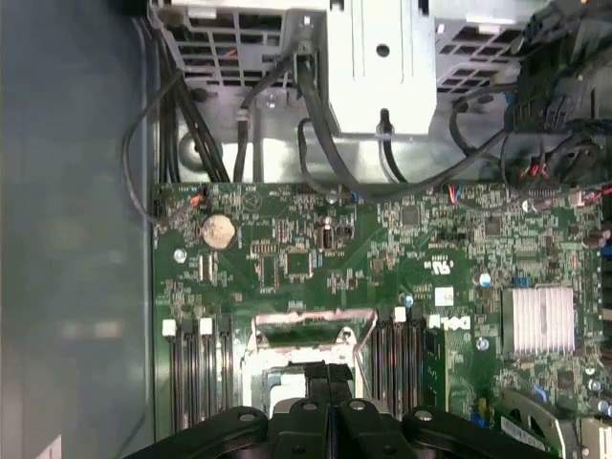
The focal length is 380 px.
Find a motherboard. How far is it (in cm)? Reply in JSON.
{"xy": [457, 308], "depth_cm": 25.2}
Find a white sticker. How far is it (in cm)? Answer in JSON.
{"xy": [443, 294], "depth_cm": 25.1}
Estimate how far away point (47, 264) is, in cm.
12.0
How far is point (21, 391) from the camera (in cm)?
10.6
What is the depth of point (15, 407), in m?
0.104
